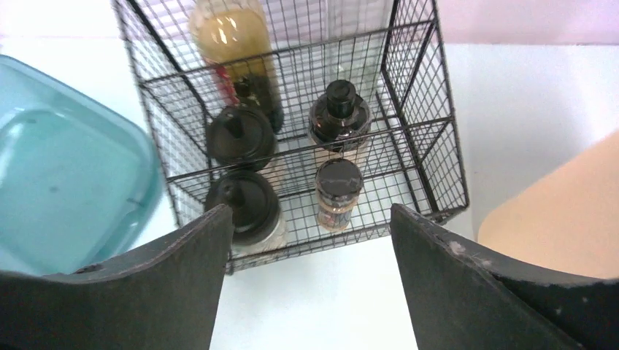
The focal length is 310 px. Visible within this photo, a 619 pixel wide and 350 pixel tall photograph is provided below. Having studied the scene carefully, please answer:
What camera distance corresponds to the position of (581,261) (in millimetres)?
210

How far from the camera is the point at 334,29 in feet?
0.857

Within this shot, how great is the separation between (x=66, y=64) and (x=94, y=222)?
0.970ft

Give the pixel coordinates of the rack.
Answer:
(431, 138)

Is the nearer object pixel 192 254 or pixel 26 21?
pixel 192 254

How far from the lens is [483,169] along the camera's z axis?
413 mm

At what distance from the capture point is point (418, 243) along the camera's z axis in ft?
0.367

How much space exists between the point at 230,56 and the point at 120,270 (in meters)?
0.227

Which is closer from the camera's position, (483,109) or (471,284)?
(471,284)

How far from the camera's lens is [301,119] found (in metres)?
0.450

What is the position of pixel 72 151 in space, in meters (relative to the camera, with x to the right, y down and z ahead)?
(-0.356, -0.037, 0.461)

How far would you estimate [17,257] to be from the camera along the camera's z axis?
40.9 centimetres

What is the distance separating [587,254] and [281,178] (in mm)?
314

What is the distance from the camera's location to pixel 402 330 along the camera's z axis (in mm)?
352

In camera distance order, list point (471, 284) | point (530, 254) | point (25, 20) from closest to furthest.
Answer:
1. point (471, 284)
2. point (530, 254)
3. point (25, 20)

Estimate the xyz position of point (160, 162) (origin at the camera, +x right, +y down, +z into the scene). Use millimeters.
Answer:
(-134, -12, 276)

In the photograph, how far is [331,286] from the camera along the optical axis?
37.4 cm

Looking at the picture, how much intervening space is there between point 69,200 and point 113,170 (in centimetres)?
6.9
